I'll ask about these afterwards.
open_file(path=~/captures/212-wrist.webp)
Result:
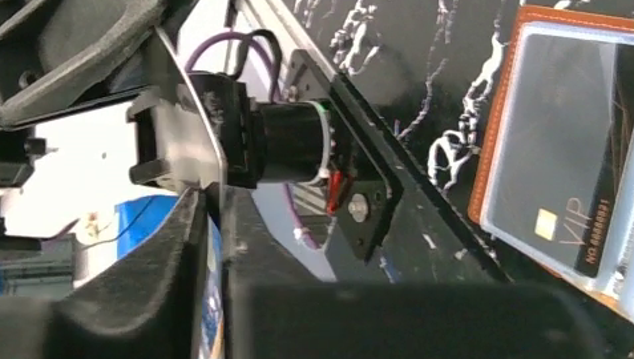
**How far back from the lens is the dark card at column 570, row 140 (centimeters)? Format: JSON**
{"answer_cm": 23.5}

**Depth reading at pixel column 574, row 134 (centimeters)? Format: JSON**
{"answer_cm": 23.3}

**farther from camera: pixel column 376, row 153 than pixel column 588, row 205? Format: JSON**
{"answer": true}

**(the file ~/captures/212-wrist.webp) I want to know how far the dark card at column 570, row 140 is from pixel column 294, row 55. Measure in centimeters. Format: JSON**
{"answer_cm": 31.6}

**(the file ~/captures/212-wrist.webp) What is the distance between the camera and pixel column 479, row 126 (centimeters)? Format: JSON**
{"answer_cm": 30.0}

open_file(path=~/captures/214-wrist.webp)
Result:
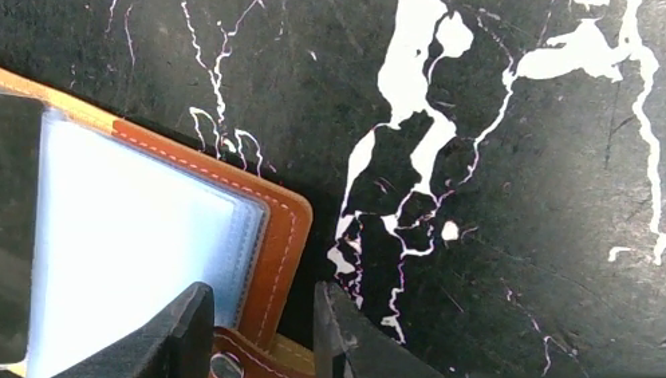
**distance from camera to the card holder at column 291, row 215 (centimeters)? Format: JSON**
{"answer_cm": 14.2}

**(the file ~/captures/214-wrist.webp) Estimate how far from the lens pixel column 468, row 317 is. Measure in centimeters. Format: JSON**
{"answer_cm": 14.2}

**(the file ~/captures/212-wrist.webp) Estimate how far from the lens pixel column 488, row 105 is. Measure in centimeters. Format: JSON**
{"answer_cm": 29.3}

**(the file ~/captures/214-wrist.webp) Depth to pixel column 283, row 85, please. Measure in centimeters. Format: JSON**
{"answer_cm": 13.8}

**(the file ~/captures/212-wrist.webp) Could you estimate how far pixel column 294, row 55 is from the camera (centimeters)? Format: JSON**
{"answer_cm": 51.2}

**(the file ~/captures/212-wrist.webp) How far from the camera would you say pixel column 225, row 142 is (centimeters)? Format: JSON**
{"answer_cm": 38.0}

